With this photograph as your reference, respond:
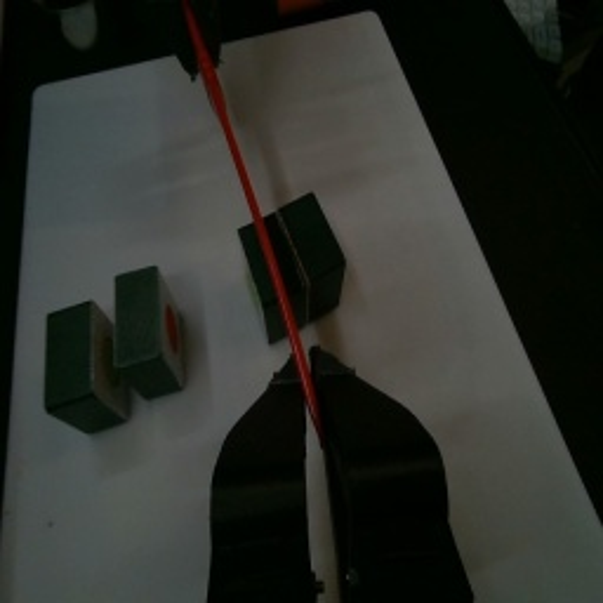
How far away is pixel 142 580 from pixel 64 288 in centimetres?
13.3

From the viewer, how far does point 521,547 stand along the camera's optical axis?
0.541 ft

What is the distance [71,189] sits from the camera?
238mm

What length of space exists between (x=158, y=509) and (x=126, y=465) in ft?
0.081

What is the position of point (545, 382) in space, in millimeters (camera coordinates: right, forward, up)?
(128, 189, -29)

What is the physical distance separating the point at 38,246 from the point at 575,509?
12.35 inches

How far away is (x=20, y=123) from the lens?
258 mm

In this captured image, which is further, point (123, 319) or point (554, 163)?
point (554, 163)

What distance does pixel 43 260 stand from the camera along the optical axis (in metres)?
0.220

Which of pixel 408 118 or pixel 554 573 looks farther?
pixel 408 118

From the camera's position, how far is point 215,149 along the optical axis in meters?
0.248

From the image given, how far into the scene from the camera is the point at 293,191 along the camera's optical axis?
0.236m

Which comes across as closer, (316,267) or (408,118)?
(316,267)

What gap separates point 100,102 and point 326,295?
0.208 meters

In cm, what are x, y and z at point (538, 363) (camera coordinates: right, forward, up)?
(12.7, 19.3, -2.2)

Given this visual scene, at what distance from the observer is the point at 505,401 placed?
0.188 meters

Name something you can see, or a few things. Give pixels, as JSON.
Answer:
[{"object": "knife", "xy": [243, 177]}]

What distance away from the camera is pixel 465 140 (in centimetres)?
24.9
